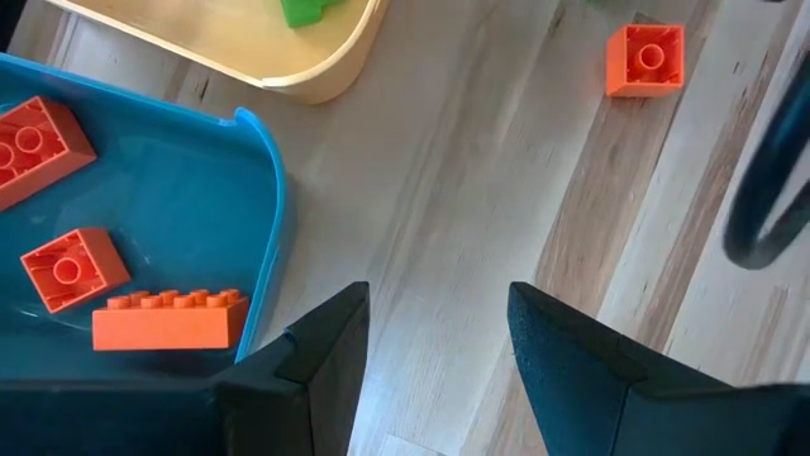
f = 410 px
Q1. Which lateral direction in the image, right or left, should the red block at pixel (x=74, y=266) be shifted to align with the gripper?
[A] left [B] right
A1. B

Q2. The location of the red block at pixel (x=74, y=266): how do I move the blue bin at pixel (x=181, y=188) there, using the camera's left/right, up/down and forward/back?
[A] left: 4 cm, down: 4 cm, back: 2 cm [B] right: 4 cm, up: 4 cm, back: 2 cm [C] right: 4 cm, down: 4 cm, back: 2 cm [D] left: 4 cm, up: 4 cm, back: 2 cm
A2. A

